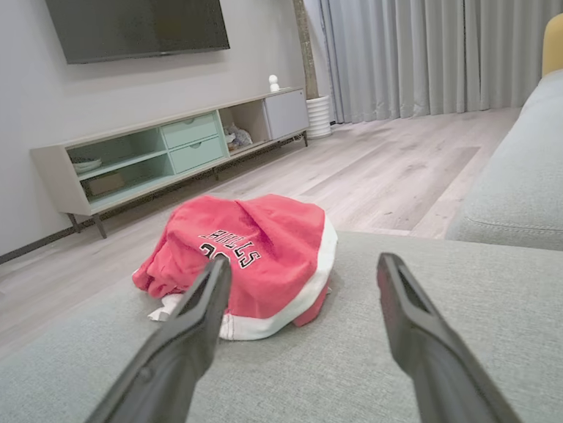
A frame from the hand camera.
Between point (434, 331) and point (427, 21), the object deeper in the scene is point (427, 21).
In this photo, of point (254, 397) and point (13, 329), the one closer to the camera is point (254, 397).
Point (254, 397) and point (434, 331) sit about 0.7ft from each other.
